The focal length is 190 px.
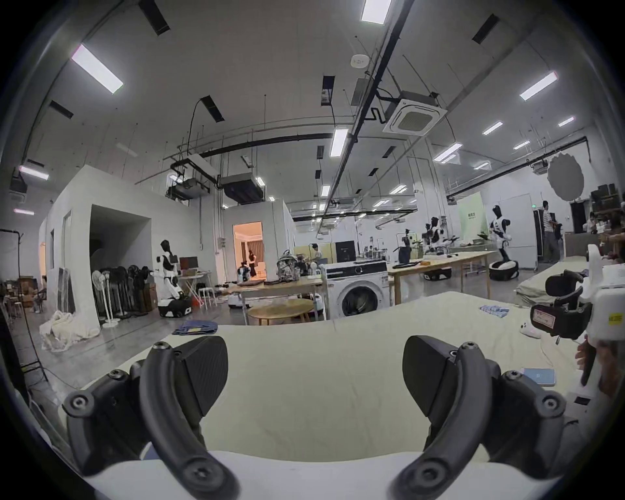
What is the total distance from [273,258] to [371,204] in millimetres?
5949

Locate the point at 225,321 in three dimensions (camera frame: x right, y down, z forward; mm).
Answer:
(-1519, 1223, 2839)

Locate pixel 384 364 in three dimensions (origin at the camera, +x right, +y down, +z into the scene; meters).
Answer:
(0.260, 0.413, 0.562)

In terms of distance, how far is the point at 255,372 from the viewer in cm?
57.8

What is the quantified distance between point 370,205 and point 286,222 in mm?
4828

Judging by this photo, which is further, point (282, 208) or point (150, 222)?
point (282, 208)

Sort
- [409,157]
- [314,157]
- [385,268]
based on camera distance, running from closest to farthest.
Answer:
1. [385,268]
2. [409,157]
3. [314,157]

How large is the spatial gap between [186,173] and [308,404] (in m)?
6.700

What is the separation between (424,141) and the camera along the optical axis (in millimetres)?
6017

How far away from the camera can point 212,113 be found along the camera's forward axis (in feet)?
13.023

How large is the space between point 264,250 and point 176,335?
5.832 metres

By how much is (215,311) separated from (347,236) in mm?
6791

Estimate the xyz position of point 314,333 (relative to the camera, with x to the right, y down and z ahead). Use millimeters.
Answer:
(11, 447, 936)

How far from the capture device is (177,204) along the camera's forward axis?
15.820 ft

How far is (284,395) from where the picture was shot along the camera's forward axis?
0.454 meters

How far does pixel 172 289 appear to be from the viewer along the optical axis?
9.719ft

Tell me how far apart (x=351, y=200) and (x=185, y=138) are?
25.622 feet

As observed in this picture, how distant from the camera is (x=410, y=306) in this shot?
109.9 cm

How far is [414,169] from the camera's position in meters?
6.315

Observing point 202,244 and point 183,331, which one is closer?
point 183,331

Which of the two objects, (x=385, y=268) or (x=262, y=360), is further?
(x=385, y=268)

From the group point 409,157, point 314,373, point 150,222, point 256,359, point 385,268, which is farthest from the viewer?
point 409,157

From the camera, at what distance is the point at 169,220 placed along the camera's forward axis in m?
4.397
